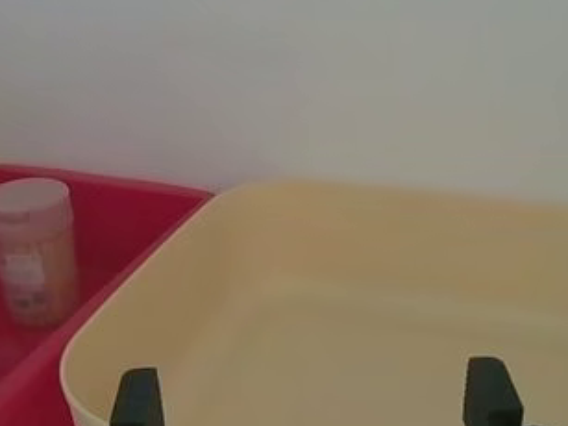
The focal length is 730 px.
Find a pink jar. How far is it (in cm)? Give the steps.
Position in the image: (28, 210)
Edge pixels: (23, 181), (45, 325)
Span in the image = sqrt((45 - 23)**2 + (325 - 181)**2) = 146 px
True span ~ 8.9 cm
Depth = focal length * true span / span in the image = 730 * 8.9 / 146 = 44.5 cm
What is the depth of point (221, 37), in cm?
45.1
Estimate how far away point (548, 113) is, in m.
0.412
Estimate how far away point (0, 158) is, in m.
0.535
